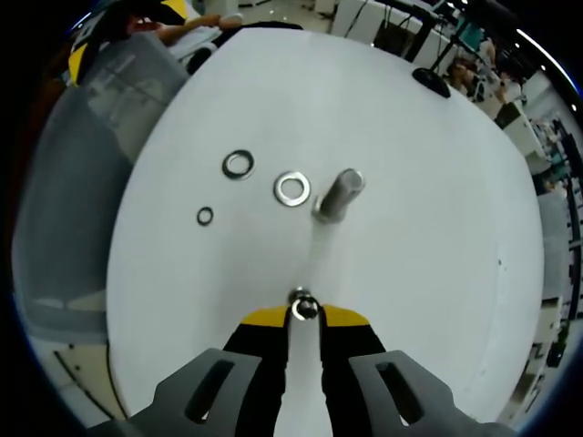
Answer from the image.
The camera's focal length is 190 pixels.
Q1. Less than 300 millimetres from the camera: is that where the surface at (258, 170) is? Write 1 for yes and 0 for no.
A1. 1

Q2. Less than 300 millimetres from the camera: is that where the surface at (326, 153) is? Write 1 for yes and 0 for no.
A2. 1

Q3. Less than 300 millimetres from the camera: is that where the surface at (164, 338) is? Write 1 for yes and 0 for no.
A3. 1

Q4. Less than 87 millimetres from the camera: is that where the surface at (249, 147) is? Write 1 for yes and 0 for no.
A4. 0

Q5. Less than 240 millimetres from the camera: is that where the surface at (220, 164) is? Write 1 for yes and 0 for no.
A5. 1

Q6. Less than 100 millimetres from the camera: is that where the surface at (162, 121) is? Write 1 for yes and 0 for no.
A6. 0

Q7. At what distance from the camera does the surface at (292, 108) appear? In mm, please. No need to be exact. Write numbers in words.
A7. two hundred twelve millimetres

